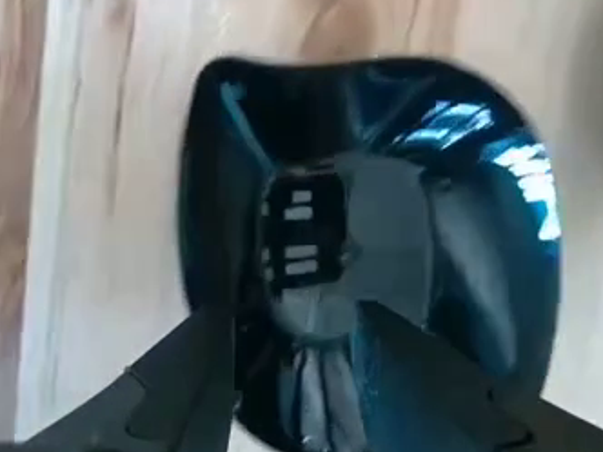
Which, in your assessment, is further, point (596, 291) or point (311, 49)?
point (596, 291)

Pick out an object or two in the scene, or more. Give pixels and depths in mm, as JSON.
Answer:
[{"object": "rounded black plate", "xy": [395, 242], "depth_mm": 117}]

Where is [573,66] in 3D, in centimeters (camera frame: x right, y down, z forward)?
(6.9, -4.1, 15.7)

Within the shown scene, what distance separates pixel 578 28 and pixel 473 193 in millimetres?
68

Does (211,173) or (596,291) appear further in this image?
(596,291)

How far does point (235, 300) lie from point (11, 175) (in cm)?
5.5

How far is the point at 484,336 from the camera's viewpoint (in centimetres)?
12.3

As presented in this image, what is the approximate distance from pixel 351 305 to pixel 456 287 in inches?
0.86

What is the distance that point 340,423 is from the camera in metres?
0.12

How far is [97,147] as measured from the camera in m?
0.12

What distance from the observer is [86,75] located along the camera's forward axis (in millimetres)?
121

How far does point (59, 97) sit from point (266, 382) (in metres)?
0.07

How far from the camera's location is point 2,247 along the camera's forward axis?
12.2 centimetres

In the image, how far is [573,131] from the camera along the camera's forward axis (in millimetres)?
160

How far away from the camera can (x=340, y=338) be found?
117 millimetres

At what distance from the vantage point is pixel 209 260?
11.3 cm

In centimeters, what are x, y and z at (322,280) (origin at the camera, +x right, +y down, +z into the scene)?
(0.4, 1.1, 11.6)

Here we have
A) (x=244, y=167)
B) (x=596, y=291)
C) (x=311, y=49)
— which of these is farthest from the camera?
(x=596, y=291)
